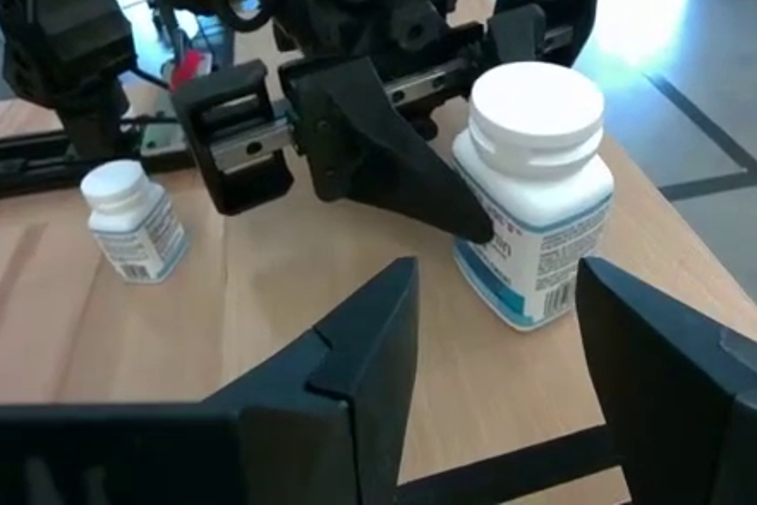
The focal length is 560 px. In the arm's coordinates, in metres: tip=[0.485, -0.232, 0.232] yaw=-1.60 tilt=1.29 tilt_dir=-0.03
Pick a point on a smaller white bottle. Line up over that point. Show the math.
Smaller white bottle: pixel (133, 222)
Spot straight below the gripper: (495, 495)
Error right in the image ≈ -0.230 m
Error up in the image ≈ 0.216 m
Image right, in the arm's axes = (cos(yaw), sin(yaw)) = (cos(-1.60), sin(-1.60)) = (-0.029, -1.000)
Image up, in the arm's axes = (-sin(yaw), cos(yaw)) = (1.000, -0.029)
Move = error right * image right + error up * image up = -0.230 * (-0.029, -1.000) + 0.216 * (1.000, -0.029) = (0.223, 0.224) m
Target = tip + move = (0.485, -0.232) + (0.223, 0.224) = (0.708, -0.008) m
Length of the move = sqrt(0.223^2 + 0.224^2) = 0.316 m
Already lined up (within 0.02 m)? 0.316 >= 0.02, so no
